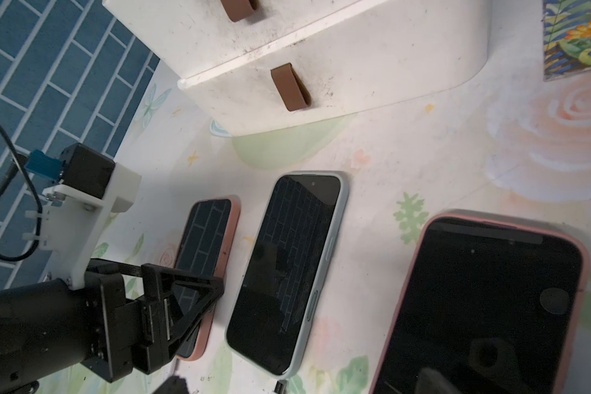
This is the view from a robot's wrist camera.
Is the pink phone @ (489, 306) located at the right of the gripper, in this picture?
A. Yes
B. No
A. Yes
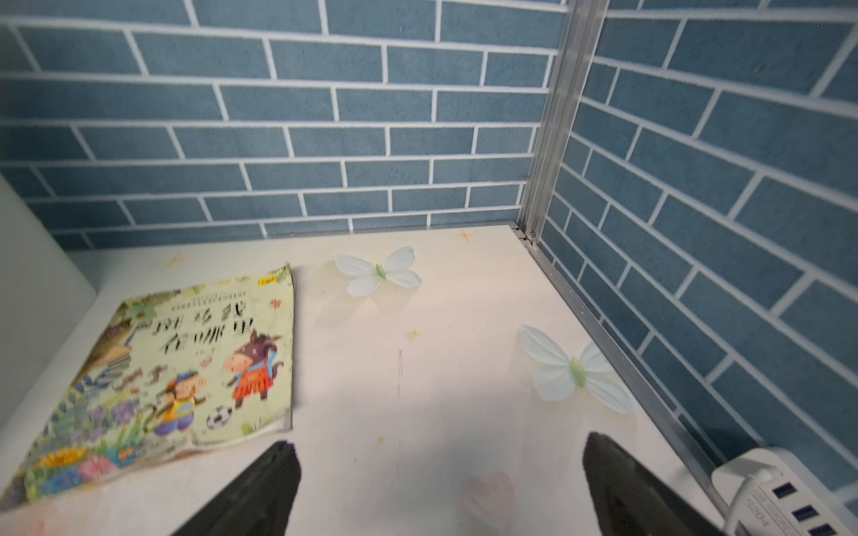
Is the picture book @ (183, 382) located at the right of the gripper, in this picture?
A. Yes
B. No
B. No
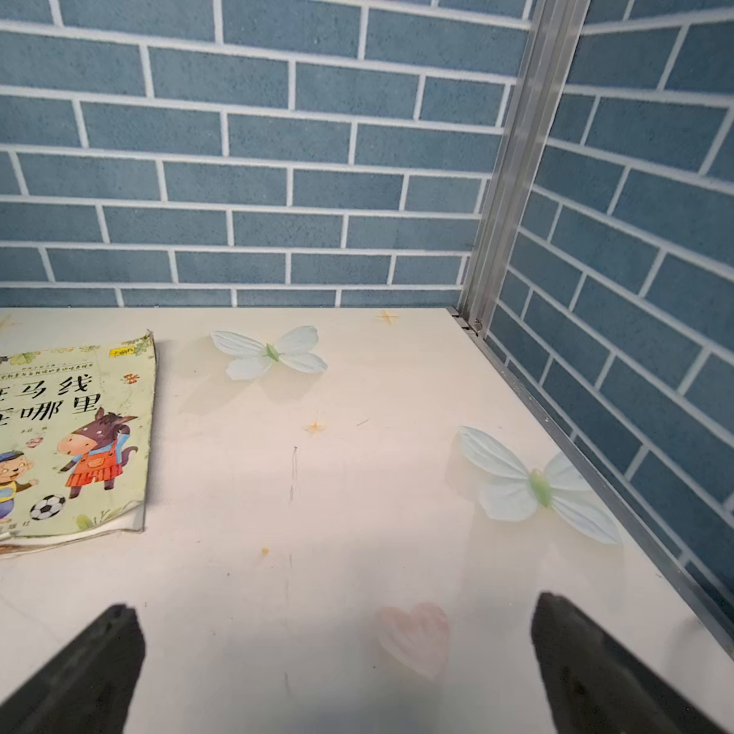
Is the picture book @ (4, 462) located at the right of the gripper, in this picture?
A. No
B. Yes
A. No
